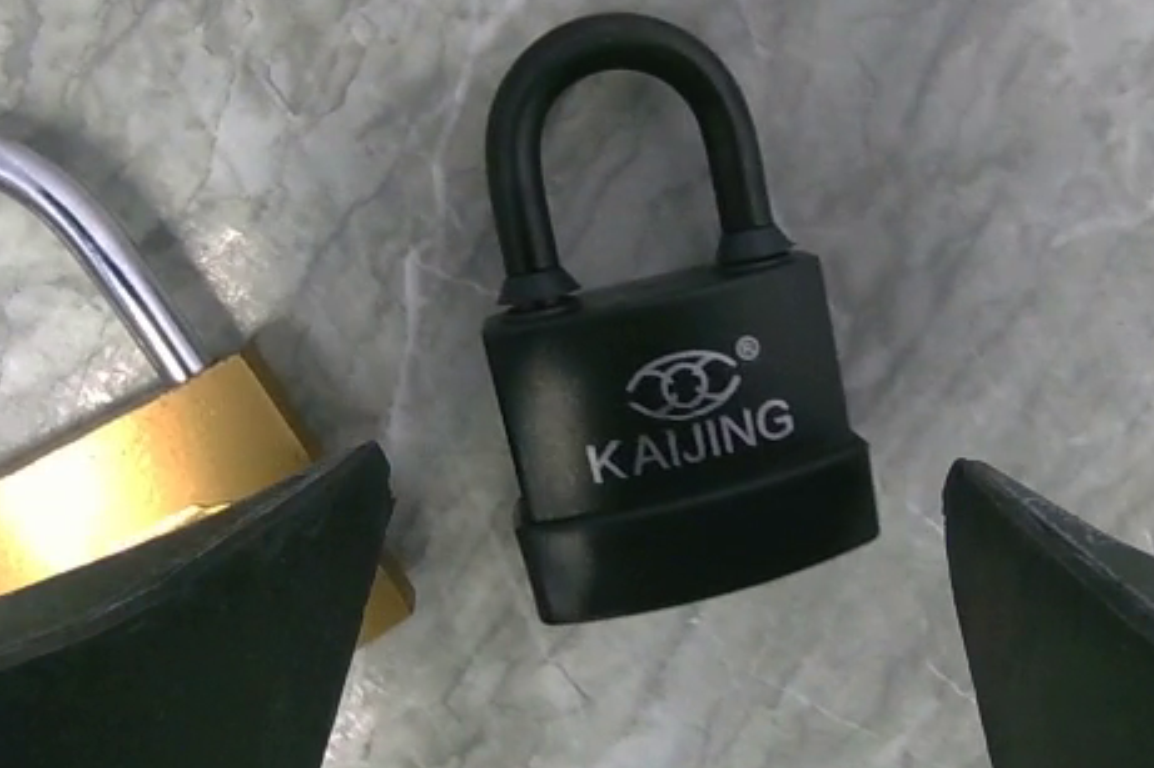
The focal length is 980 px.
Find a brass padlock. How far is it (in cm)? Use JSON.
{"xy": [219, 436], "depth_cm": 14.4}
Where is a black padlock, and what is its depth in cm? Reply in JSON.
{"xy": [687, 449], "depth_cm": 14.6}
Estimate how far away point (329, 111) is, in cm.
15.0
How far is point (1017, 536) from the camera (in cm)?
11.5
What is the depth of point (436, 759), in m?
0.180
